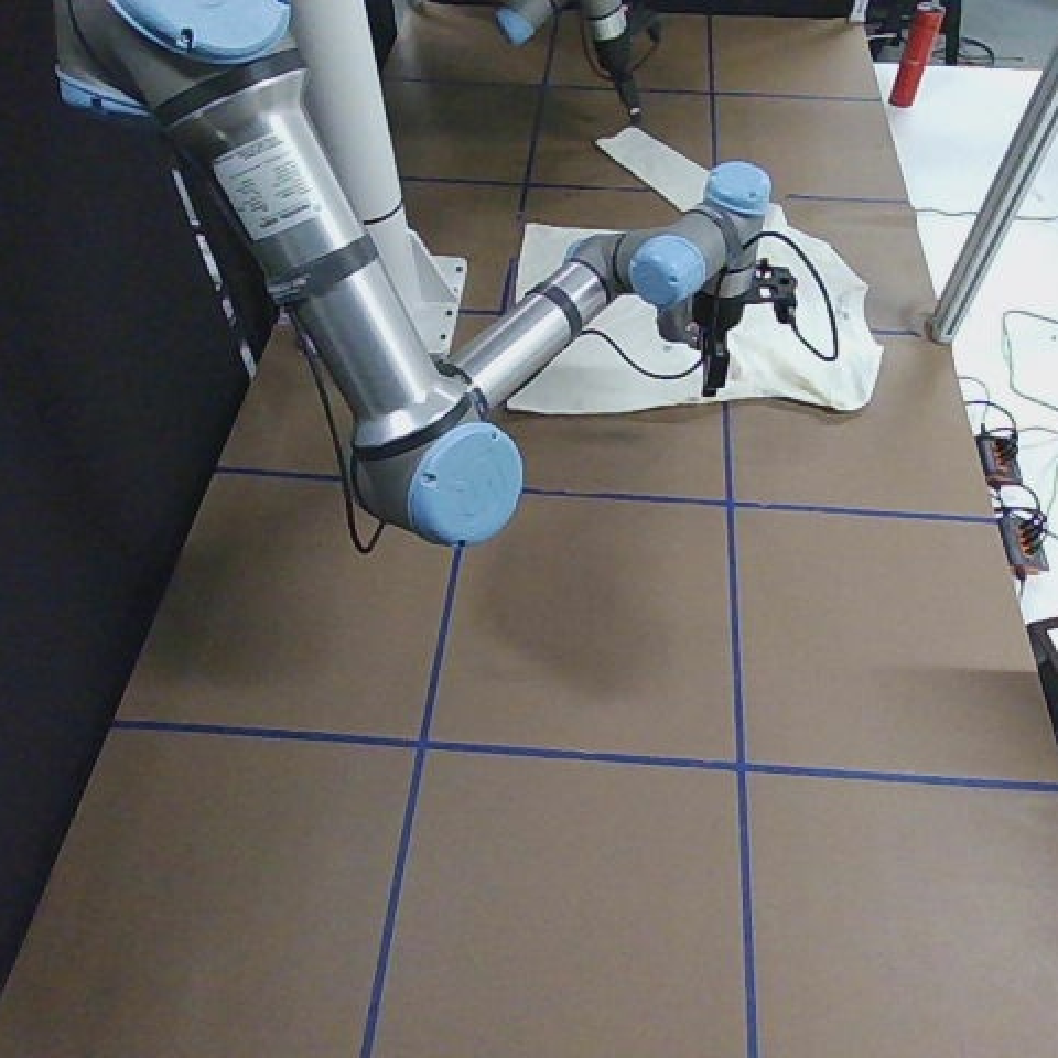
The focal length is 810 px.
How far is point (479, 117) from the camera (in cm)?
185.7
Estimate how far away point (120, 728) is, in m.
1.035
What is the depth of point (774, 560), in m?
1.184
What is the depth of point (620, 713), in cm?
104.8
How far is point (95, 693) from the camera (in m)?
1.082
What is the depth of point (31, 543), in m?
0.930
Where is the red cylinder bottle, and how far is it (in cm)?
(922, 34), 194.8 cm
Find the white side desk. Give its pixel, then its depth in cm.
(1041, 325), 161.8 cm
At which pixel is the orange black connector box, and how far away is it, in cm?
(997, 452), 138.0 cm
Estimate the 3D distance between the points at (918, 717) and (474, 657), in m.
0.580
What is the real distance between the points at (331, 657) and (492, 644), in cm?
21.5
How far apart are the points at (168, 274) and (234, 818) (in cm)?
76.0
